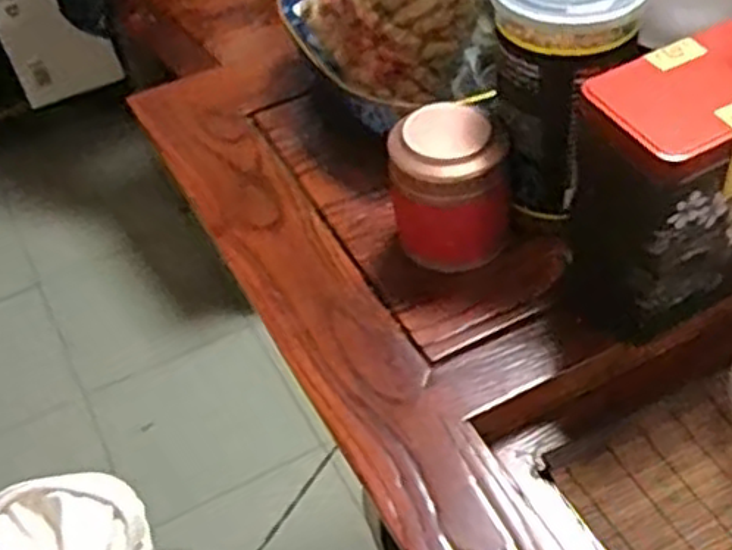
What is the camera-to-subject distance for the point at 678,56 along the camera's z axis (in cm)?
47.0

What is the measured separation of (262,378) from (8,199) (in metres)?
0.71

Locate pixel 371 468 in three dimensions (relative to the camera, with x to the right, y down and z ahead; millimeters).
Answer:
(3, 105, 470)

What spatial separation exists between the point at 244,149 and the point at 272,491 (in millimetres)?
797

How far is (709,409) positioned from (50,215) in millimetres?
1551

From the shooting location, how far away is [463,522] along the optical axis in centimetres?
44.3

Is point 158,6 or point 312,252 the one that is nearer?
point 312,252

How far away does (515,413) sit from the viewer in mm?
501

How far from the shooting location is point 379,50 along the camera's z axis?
60.9 centimetres

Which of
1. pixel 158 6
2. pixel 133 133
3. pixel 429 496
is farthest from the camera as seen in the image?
pixel 133 133

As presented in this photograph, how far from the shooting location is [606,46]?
49.0 cm

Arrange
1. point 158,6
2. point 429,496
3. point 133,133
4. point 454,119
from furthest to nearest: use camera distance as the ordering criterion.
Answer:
point 133,133, point 158,6, point 454,119, point 429,496

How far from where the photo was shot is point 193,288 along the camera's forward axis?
1634 mm

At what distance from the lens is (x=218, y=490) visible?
136.2 centimetres

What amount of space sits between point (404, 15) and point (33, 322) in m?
1.24

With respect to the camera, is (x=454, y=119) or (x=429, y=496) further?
(x=454, y=119)

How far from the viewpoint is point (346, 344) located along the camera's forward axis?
53.3 cm

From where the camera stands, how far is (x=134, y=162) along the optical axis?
1.85m

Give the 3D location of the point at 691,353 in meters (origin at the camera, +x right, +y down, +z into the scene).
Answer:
(0.198, 0.048, 0.519)

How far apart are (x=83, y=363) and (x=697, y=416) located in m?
1.27

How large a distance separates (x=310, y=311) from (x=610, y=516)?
0.22 metres

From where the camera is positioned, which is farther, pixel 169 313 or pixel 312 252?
pixel 169 313

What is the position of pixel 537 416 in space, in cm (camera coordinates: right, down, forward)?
(10.0, 8.3, 50.2)
